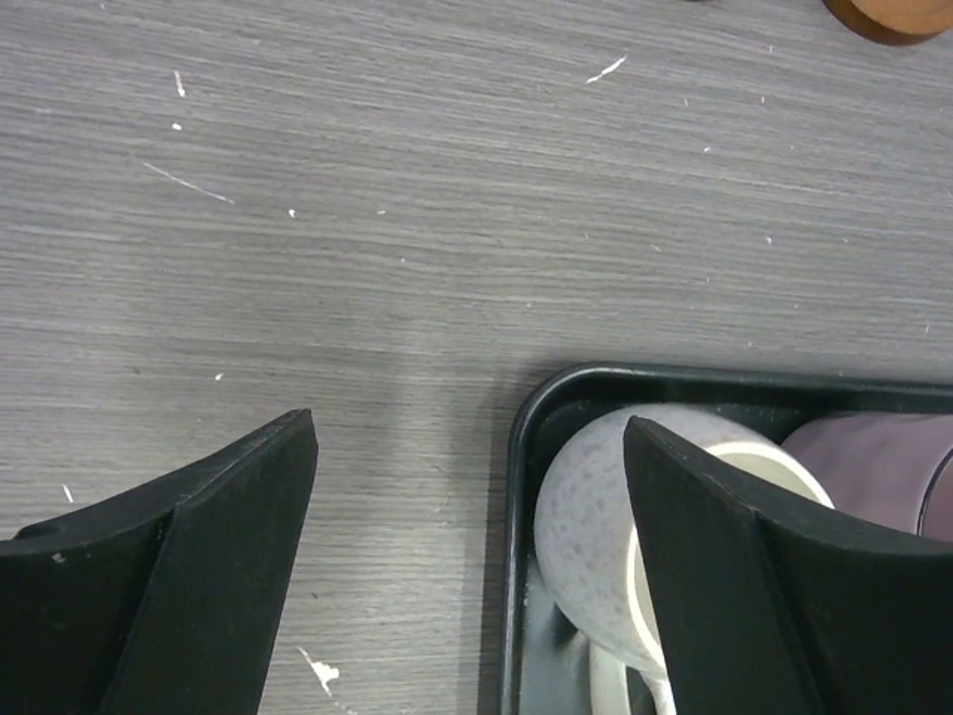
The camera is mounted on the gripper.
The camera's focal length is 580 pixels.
1. Lateral offset, tool tip to the black tray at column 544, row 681? Tell me briefly.
Something like 3.2 cm right.
2. Can you tell how far the black tray is from the camera? Tell me briefly.
The black tray sits about 25.2 cm away.
